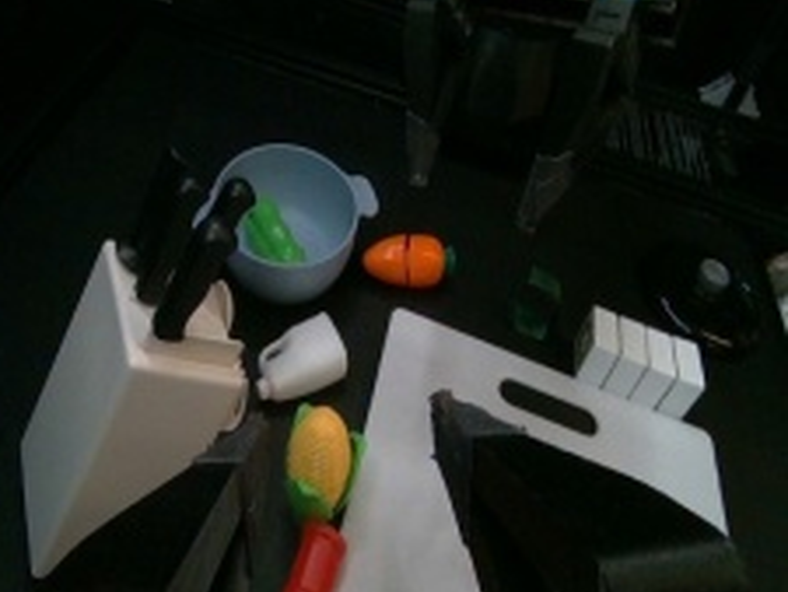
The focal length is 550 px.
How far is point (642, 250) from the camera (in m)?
0.570
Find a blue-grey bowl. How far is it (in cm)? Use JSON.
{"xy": [309, 183], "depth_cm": 50.3}
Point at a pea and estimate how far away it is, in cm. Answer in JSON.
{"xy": [278, 239], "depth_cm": 45.7}
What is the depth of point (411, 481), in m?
0.395
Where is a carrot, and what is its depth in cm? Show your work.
Location: (408, 253)
Edge pixels: (362, 262), (443, 262)
Apparent size = 443 − 362 = 81 px
True size ≈ 7.0 cm
Depth = focal length × true size ÷ apparent size = 550 × 7.0 ÷ 81 = 47.5 cm
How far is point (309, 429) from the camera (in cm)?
32.8
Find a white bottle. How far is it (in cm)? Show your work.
Location: (299, 359)
Edge pixels: (257, 383), (342, 341)
Apparent size = √((342 − 257)² + (383 − 341)²) = 95 px
True size ≈ 6.7 cm
Depth = focal length × true size ÷ apparent size = 550 × 6.7 ÷ 95 = 38.8 cm
